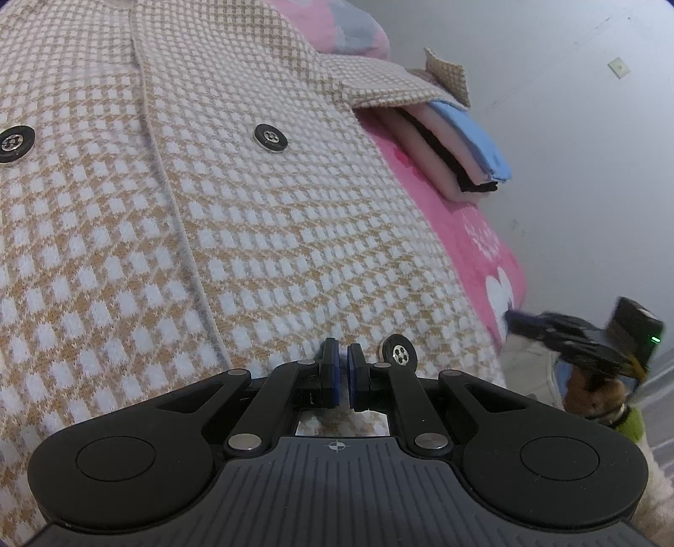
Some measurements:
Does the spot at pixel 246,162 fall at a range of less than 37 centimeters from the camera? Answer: Yep
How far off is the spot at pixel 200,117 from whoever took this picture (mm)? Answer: 160 millimeters
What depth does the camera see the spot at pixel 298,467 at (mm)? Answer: 54 millimeters
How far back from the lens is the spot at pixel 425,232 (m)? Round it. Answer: 0.27 meters
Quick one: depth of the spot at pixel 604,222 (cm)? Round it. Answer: 94 centimeters
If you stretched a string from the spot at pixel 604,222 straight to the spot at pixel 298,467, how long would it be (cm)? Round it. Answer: 142 centimeters
